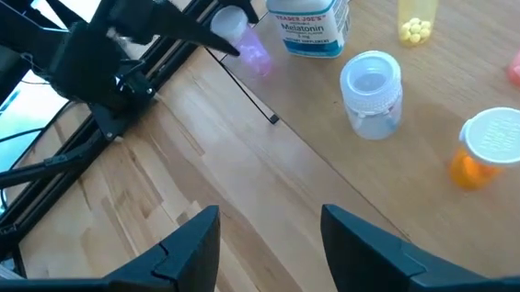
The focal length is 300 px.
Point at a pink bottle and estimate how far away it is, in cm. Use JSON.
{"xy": [229, 27], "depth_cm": 24.5}
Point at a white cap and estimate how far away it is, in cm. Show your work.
Position in the image: (497, 133)
Edge pixels: (497, 107), (497, 164)
Apparent size = 164 − 107 = 57 px
True size ≈ 2.6 cm
Depth = focal length × true size / apparent size = 300 × 2.6 / 57 = 13.7 cm
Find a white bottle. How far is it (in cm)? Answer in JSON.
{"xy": [313, 19], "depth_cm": 20.3}
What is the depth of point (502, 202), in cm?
17.3
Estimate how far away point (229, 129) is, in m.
0.449
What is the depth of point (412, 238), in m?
0.186
